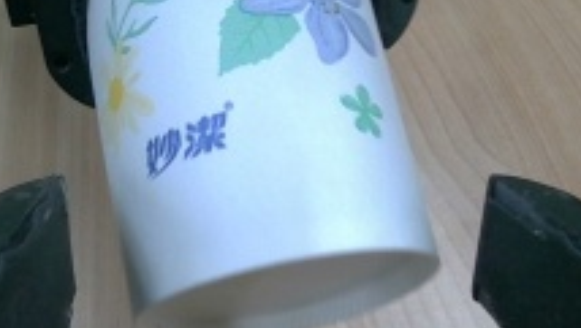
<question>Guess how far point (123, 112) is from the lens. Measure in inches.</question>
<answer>It's roughly 3.9in from the lens.</answer>
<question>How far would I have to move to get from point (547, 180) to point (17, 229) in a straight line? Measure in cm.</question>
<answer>Roughly 20.6cm.</answer>
